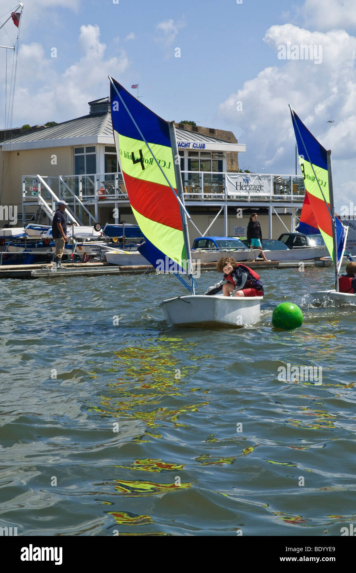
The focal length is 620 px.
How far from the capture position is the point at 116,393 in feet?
22.7

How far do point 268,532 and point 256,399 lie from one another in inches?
112

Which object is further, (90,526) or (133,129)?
(133,129)

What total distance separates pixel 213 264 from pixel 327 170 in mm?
10656

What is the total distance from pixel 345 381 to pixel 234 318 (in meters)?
3.58

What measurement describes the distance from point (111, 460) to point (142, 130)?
6.91 meters

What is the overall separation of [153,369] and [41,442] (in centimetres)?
286

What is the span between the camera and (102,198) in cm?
2989

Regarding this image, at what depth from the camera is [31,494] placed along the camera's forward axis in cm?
439

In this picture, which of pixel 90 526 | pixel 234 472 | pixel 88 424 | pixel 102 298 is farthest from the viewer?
pixel 102 298

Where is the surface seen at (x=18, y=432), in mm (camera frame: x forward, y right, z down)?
(5645, -1451, 1326)

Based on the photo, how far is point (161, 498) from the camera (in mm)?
4324

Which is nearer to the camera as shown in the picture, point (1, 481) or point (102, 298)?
point (1, 481)

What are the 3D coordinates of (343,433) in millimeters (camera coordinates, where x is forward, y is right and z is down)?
(5551, 1482, 1311)

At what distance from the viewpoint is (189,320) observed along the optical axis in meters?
10.6

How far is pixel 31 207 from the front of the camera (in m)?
33.1

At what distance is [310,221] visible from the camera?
13359 millimetres

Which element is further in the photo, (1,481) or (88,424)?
(88,424)

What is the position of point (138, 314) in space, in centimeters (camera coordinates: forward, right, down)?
(1302, -82, 59)

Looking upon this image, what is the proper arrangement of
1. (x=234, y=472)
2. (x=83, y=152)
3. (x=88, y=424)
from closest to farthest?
(x=234, y=472), (x=88, y=424), (x=83, y=152)

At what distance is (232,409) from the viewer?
6.29 metres

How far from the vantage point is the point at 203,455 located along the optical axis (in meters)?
5.07

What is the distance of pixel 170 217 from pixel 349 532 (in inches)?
300
